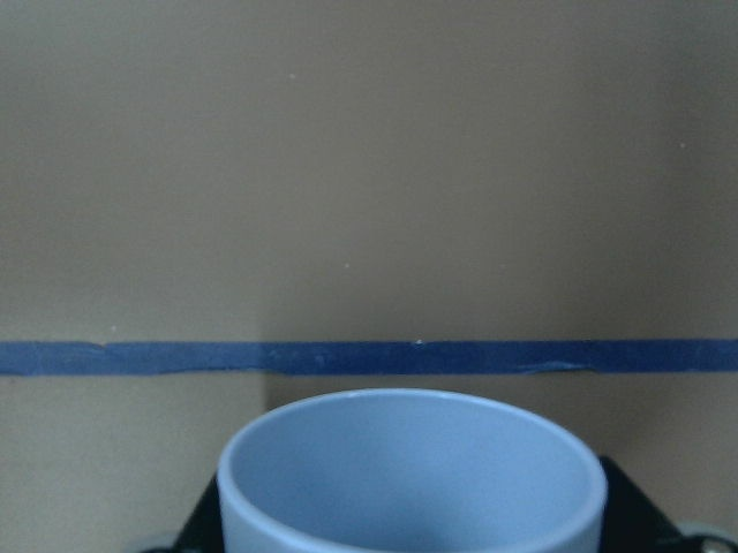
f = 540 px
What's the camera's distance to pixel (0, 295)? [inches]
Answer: 5.9 inches
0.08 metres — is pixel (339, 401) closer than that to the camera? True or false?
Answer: false
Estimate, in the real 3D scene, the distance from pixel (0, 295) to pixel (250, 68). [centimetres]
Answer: 9.4 centimetres
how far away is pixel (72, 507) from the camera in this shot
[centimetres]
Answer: 15.4 centimetres
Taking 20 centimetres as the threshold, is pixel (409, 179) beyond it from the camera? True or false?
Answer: false
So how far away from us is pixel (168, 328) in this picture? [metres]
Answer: 0.152 metres
